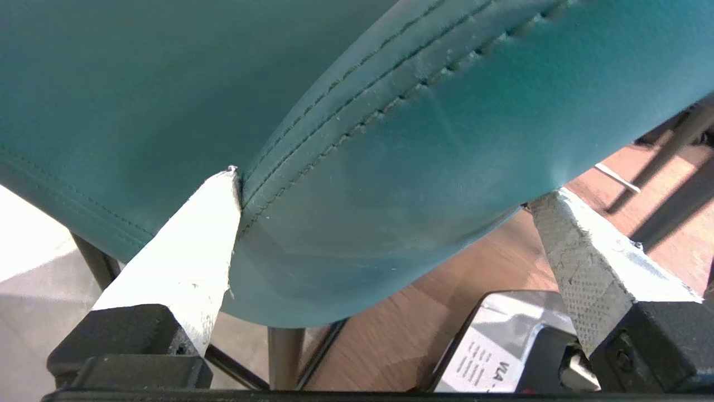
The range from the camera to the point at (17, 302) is 0.739 metres.
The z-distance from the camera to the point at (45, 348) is 0.695 metres.
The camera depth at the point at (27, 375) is 0.662 metres.
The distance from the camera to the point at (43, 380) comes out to 0.663 metres.
